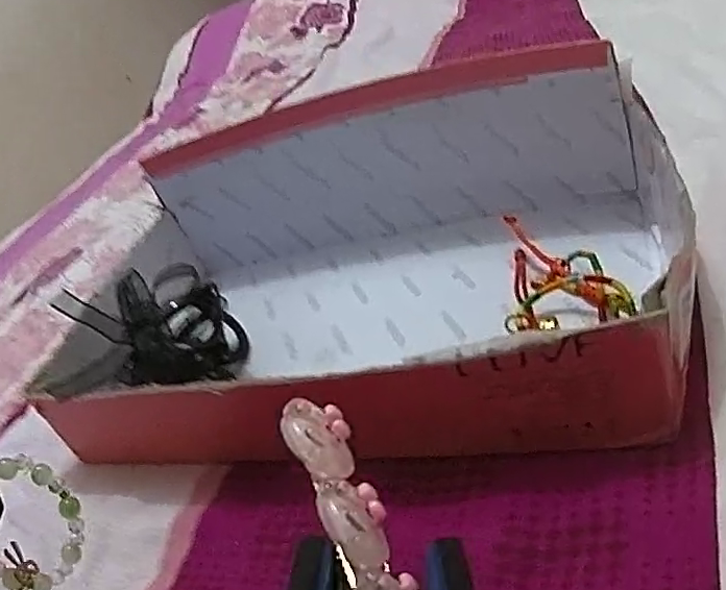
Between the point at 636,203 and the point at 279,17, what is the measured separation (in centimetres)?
105.9

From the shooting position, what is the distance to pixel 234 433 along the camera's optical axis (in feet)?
0.73

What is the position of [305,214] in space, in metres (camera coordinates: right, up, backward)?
(-0.032, 0.046, -0.358)

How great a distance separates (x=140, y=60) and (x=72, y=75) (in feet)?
1.26

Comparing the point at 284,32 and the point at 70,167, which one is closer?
the point at 284,32

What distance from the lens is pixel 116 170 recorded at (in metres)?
0.85

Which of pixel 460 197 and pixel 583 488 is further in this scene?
pixel 460 197

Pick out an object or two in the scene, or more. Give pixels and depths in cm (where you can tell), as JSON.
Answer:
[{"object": "chunky pink bead bracelet", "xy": [339, 505]}, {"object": "open red shoebox", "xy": [373, 427], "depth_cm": 20.1}]

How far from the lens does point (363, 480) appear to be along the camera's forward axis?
0.679ft

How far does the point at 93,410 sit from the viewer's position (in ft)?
0.80

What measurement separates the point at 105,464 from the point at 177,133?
0.66m

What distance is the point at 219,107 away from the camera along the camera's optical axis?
33.91 inches

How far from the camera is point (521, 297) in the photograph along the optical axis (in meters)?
0.26

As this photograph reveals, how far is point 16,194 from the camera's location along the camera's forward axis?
179.9cm

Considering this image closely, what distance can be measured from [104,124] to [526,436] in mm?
2327

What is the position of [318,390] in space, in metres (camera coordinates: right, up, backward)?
(-0.014, -0.029, -0.194)

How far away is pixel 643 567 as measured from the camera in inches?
5.60

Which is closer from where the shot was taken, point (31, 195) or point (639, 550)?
point (639, 550)
